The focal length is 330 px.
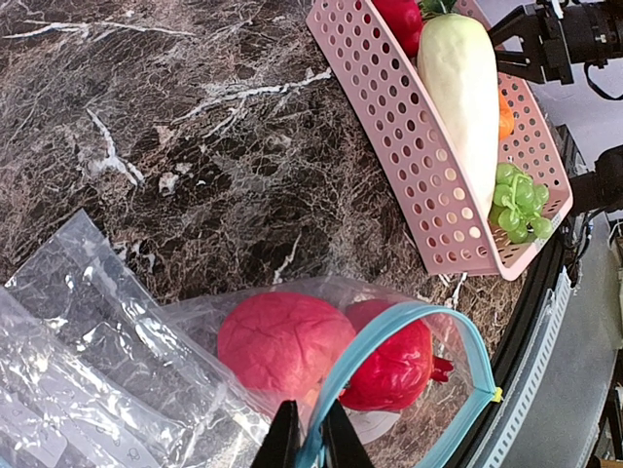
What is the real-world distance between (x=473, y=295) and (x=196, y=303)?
260mm

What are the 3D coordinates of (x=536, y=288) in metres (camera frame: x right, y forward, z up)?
(0.306, 0.360, -0.069)

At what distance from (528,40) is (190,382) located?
378mm

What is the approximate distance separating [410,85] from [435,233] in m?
0.112

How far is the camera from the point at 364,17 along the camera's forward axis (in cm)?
21.4

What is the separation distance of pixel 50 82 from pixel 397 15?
11.14 inches

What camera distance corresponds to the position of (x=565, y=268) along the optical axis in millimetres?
410

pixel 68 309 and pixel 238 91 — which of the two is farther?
pixel 238 91

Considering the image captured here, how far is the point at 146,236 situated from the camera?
194mm

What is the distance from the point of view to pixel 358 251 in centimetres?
25.5

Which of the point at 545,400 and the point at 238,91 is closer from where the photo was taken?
the point at 238,91

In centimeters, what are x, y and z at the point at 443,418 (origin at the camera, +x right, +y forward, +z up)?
(13.2, 26.2, -17.2)

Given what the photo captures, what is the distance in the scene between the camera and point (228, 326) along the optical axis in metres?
0.146

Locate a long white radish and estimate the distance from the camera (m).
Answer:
[467, 88], 0.190 m

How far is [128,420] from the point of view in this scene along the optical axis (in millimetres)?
165

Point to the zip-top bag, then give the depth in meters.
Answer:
(195, 322), 0.196 meters

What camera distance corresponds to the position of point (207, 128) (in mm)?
223

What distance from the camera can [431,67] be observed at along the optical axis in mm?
198

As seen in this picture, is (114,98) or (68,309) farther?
(114,98)
